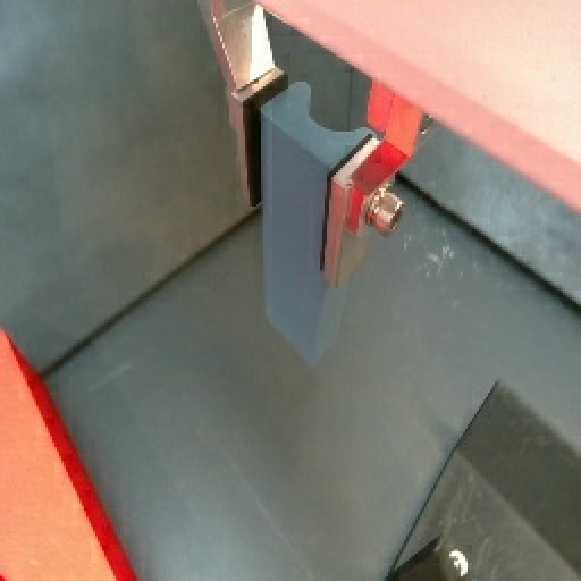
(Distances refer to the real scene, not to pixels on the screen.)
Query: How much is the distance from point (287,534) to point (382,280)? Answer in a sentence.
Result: From point (287,534) to point (382,280) it is 16.2cm.
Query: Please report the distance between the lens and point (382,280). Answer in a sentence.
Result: The estimated depth of point (382,280) from the camera is 28.8cm.
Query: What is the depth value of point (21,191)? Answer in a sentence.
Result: Point (21,191) has a depth from the camera of 21.9cm.
